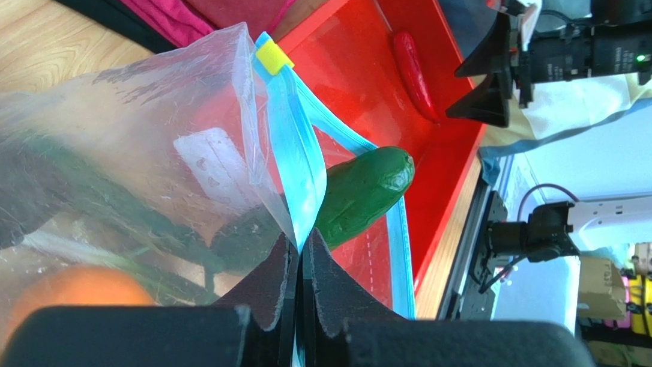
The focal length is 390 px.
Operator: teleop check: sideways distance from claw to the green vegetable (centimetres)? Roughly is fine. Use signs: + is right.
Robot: +3
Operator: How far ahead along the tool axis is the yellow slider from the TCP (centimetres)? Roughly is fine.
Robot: 7
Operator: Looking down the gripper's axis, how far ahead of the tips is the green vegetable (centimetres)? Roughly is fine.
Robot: 6
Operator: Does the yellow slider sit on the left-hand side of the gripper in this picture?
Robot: Yes.
